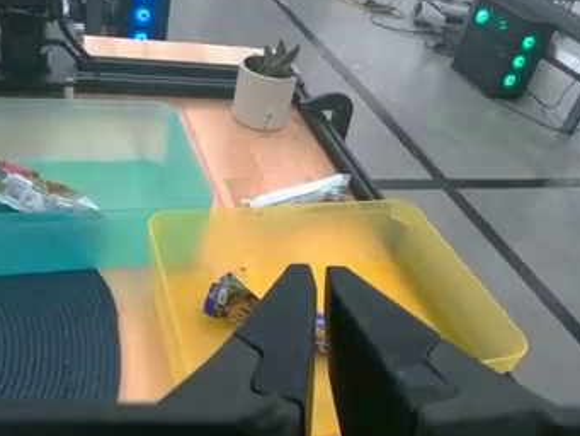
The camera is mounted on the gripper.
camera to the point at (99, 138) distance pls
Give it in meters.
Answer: 0.582
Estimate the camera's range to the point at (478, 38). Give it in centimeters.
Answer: 357.9
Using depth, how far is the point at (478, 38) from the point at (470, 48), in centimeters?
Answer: 9.0
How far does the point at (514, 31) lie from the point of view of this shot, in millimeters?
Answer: 3351
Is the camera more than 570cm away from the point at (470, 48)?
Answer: no
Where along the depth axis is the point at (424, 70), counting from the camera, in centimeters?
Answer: 361.4
